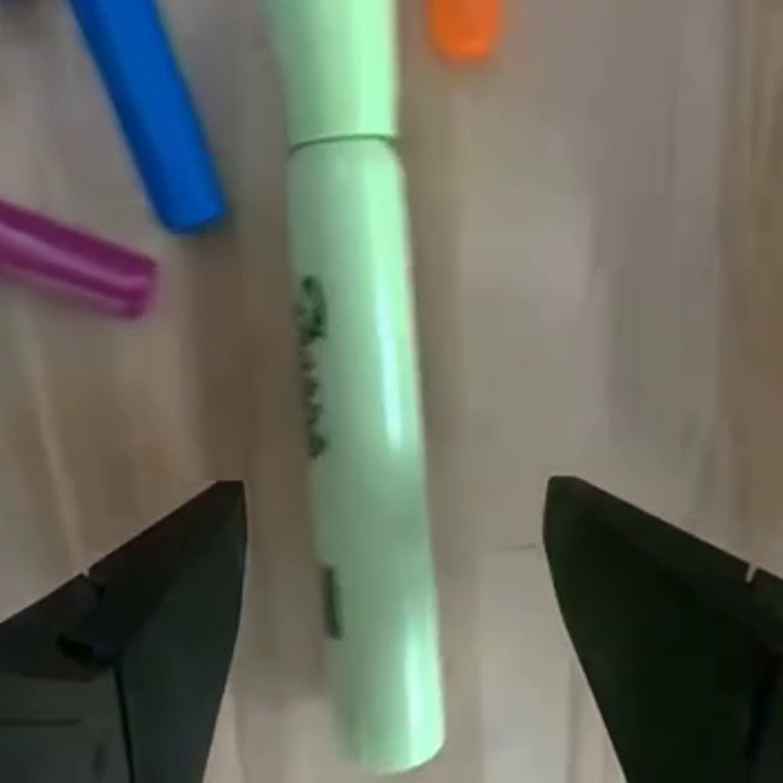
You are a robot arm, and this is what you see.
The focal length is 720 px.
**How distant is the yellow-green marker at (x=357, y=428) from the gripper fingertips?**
approximately 16 mm

